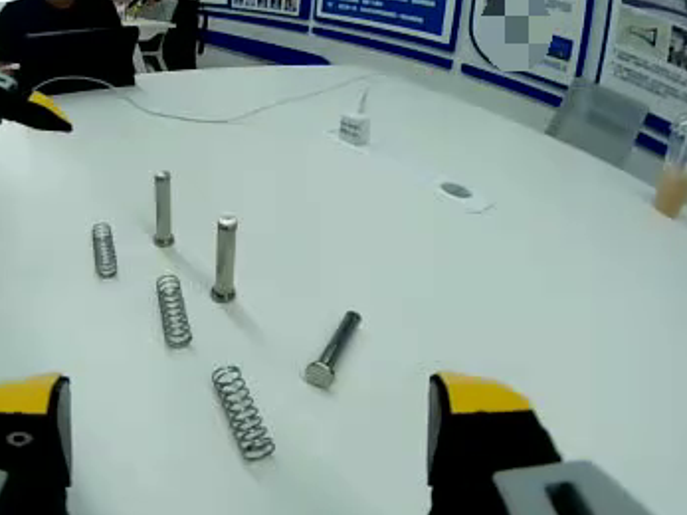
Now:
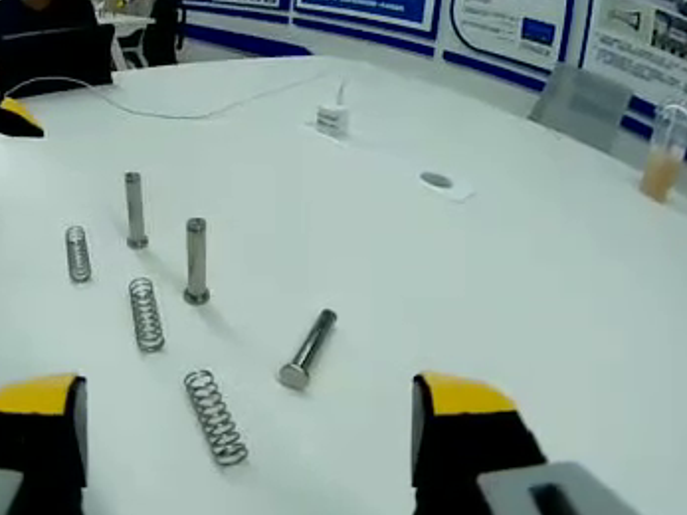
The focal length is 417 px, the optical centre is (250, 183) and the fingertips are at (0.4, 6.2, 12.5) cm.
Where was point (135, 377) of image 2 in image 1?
[161, 372]
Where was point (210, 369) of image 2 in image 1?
[238, 365]
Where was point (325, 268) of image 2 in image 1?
[344, 271]
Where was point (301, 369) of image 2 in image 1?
[327, 367]
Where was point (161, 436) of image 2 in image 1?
[186, 431]
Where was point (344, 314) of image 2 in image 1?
[367, 316]
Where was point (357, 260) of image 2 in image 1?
[378, 264]
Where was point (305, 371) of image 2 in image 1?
[331, 369]
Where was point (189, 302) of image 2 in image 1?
[215, 300]
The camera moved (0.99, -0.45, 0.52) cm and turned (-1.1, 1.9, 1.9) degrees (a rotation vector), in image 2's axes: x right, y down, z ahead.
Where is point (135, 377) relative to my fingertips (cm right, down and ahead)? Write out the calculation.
Same point in image 1: (161, 372)
Lens distortion: too large to triangulate
Depth by eye ≈ 20.2 cm
Right of the camera ≈ -6.2 cm
Down from the camera ≈ 10.5 cm
From the fingertips = (right, down, depth) − fingertips = (-6.2, 10.5, 20.2) − (0.4, 6.2, 12.5) = (-6.6, 4.3, 7.7) cm
Would closing now pinch that exact spot? no
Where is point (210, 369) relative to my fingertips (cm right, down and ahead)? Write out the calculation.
Same point in image 1: (238, 365)
Lens distortion: too large to triangulate
Depth by eye ≈ 21.4 cm
Right of the camera ≈ -2.2 cm
Down from the camera ≈ 10.3 cm
From the fingertips = (right, down, depth) − fingertips = (-2.2, 10.3, 21.4) − (0.4, 6.2, 12.5) = (-2.6, 4.1, 8.9) cm
Would closing now pinch that exact spot? no
